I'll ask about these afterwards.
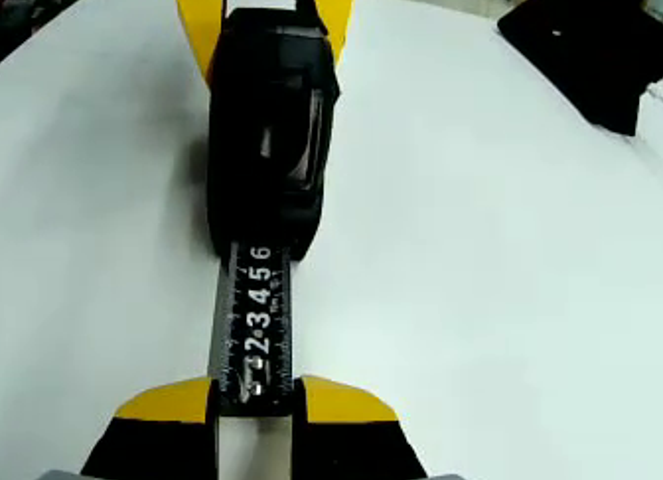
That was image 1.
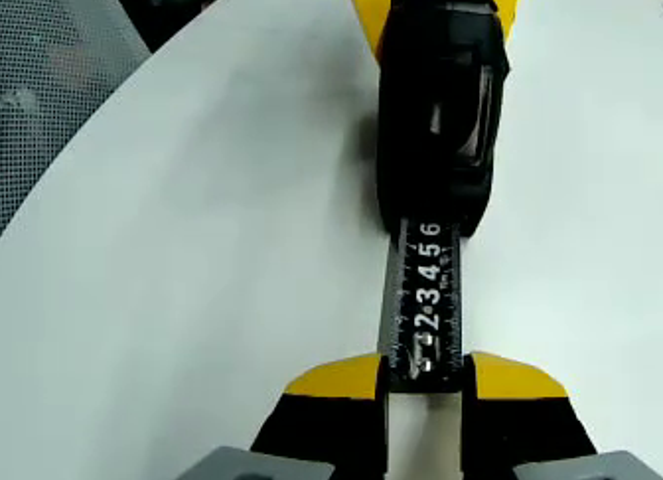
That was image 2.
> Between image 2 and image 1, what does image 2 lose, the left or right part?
Right
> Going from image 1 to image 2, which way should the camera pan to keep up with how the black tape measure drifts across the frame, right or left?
Right
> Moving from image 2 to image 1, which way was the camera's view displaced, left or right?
Right
